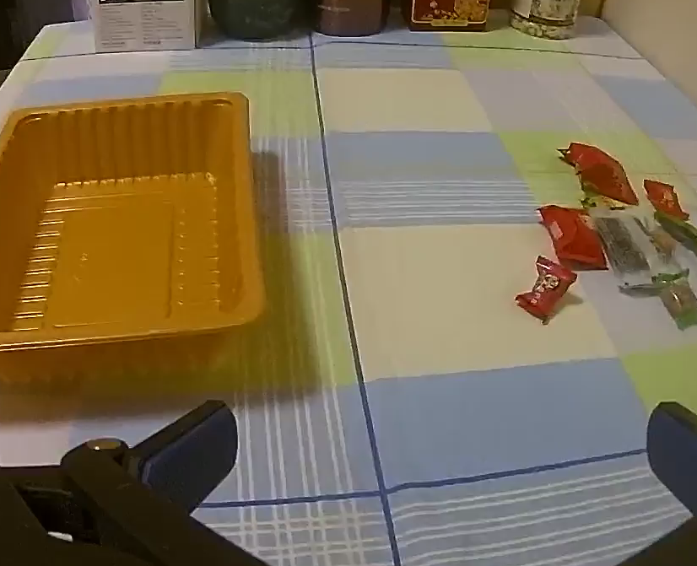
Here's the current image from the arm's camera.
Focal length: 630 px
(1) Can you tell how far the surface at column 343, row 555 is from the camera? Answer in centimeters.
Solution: 30.2 cm.
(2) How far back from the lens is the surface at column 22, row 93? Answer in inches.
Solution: 25.4 in.
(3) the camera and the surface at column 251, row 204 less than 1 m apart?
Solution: Yes.
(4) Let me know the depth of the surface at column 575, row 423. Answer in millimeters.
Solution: 359 mm.
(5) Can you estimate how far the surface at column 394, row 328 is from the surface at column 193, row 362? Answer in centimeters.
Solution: 13.5 cm.
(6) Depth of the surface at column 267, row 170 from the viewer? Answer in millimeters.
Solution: 551 mm.
